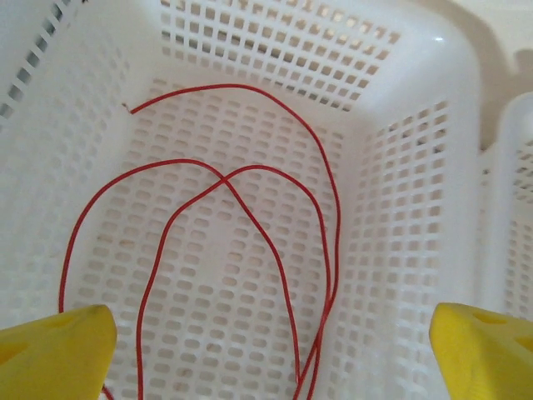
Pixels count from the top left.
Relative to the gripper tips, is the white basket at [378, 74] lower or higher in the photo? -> Higher.
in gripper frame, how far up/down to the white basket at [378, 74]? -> 5.1cm up.
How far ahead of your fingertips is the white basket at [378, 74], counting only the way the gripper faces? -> 19.2cm.
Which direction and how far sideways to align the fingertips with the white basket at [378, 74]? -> 8.1cm to the right.
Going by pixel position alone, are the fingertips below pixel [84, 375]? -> No.
